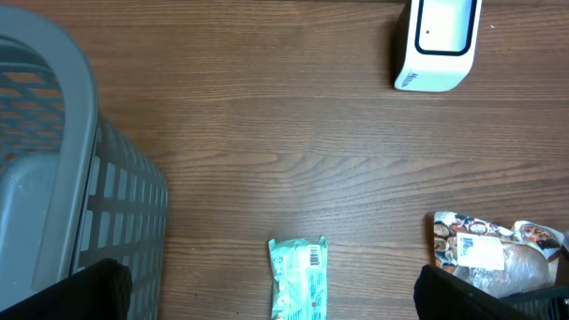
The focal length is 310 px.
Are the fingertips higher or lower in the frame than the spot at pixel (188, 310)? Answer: Higher.
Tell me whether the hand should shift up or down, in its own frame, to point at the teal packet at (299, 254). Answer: down
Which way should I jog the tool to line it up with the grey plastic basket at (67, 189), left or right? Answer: left
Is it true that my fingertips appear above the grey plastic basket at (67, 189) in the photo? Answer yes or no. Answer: No.
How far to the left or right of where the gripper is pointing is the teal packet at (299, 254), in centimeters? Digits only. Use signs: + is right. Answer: 3.8
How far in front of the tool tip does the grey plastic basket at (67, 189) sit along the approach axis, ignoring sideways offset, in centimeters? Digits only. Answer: 6.1
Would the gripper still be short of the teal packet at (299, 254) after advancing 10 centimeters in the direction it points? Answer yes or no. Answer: Yes.
